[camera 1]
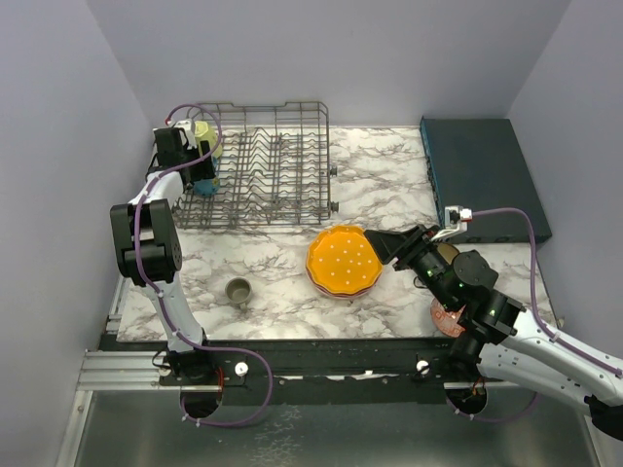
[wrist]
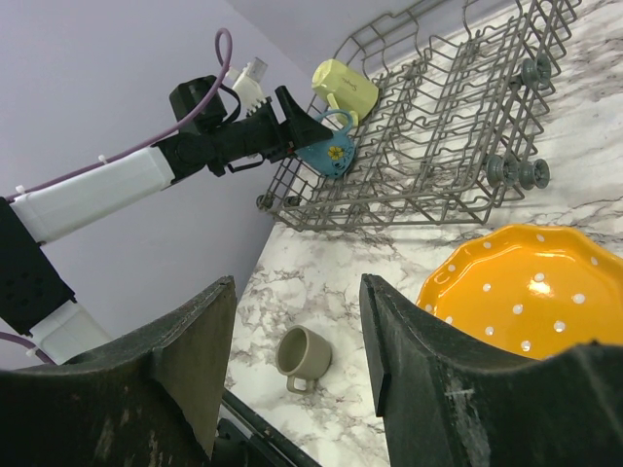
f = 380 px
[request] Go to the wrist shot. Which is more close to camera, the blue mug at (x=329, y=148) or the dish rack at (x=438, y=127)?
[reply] the dish rack
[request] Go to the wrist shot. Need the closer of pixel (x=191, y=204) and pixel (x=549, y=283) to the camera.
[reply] pixel (x=549, y=283)
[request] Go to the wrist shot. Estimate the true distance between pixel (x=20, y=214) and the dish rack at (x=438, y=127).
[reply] around 0.547m
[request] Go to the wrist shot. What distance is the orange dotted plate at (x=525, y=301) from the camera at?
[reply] around 0.314m
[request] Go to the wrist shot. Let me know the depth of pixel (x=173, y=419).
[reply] around 0.086m
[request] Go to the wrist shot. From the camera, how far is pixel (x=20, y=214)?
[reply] around 0.394m
